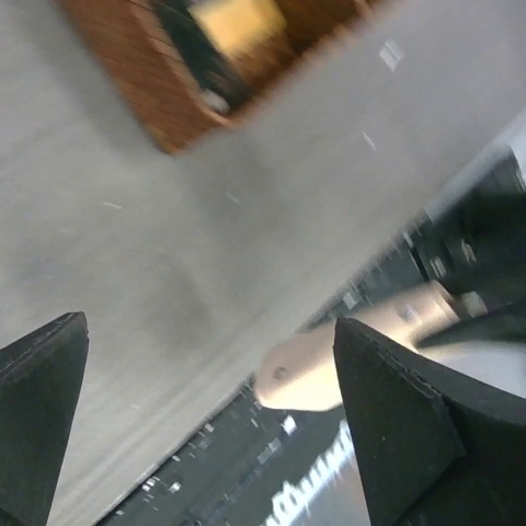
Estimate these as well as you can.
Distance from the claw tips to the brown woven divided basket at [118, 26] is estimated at 19.3 cm.
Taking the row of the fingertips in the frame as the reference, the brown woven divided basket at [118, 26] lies above it.
